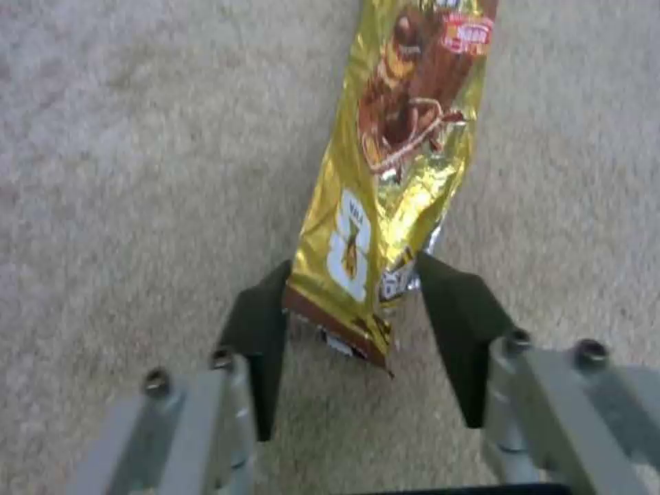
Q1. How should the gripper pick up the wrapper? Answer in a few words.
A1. Pinch it gently from both sides

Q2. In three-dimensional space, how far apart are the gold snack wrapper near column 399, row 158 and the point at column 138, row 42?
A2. Measured point to point, the gold snack wrapper near column 399, row 158 and the point at column 138, row 42 are 5.0 inches apart.

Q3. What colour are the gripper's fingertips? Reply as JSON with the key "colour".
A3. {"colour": "black"}

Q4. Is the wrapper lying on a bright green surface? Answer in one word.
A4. No

